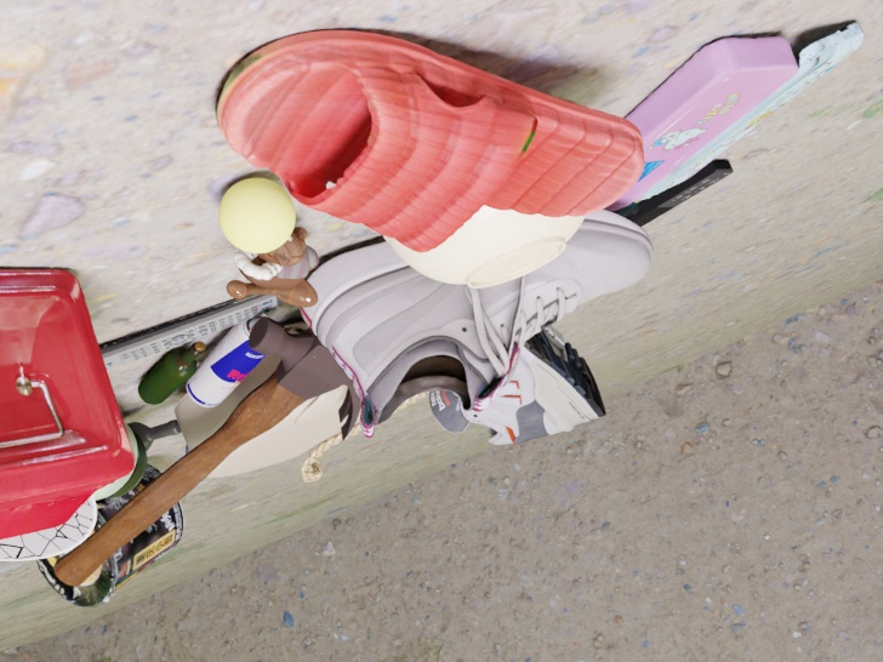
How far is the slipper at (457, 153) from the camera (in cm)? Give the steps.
Opposite edges: (230, 69), (608, 207)
True size across the view ≈ 19.9 cm
Size in pixels = √((608 - 230)² + (207 - 69)²) = 402 px
Focal length ≈ 1110 px
Depth = focal length · true size / size in pixels = 1110 · 19.9 / 402 = 54.9 cm
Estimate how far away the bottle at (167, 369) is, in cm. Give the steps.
Opposite edges: (143, 401), (202, 342)
True size across the view ≈ 6.5 cm
Size in pixels = √((202 - 143)² + (401 - 342)²) = 83 px
Depth = focal length · true size / size in pixels = 1110 · 6.5 / 83 = 86.9 cm
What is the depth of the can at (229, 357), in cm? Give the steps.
Opposite edges: (257, 318), (186, 396)
True size across the view ≈ 8.1 cm
Size in pixels = √((257 - 186)² + (396 - 318)²) = 105 px
Depth = focal length · true size / size in pixels = 1110 · 8.1 / 105 = 85.6 cm
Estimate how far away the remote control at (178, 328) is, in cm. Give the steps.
Opposite edges: (104, 360), (277, 301)
True size across the view ≈ 12.9 cm
Size in pixels = √((277 - 104)² + (360 - 301)²) = 183 px
Depth = focal length · true size / size in pixels = 1110 · 12.9 / 183 = 78.2 cm
